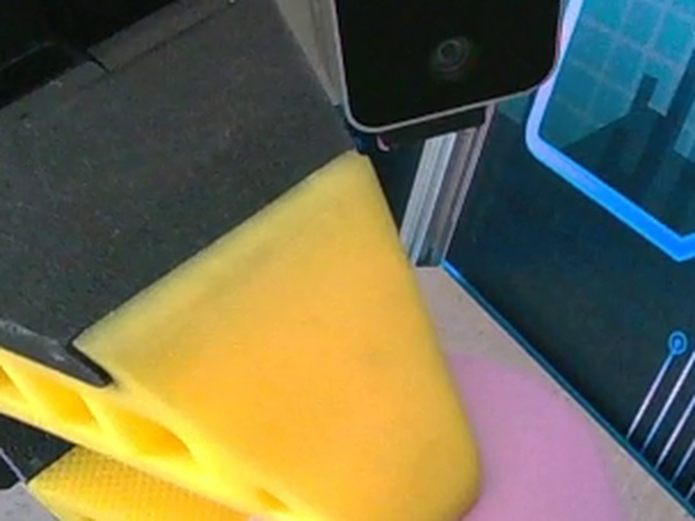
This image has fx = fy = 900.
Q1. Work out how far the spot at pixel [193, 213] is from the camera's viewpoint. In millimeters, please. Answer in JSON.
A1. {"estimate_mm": 92}

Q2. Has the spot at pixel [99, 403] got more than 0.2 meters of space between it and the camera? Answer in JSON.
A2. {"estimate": false}

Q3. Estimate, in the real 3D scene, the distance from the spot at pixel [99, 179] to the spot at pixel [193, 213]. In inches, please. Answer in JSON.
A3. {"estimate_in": 0.5}

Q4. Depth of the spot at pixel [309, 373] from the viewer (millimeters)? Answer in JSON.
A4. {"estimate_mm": 88}

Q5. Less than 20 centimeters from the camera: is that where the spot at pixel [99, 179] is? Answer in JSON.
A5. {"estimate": true}

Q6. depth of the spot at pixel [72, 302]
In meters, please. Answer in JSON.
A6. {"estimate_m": 0.087}

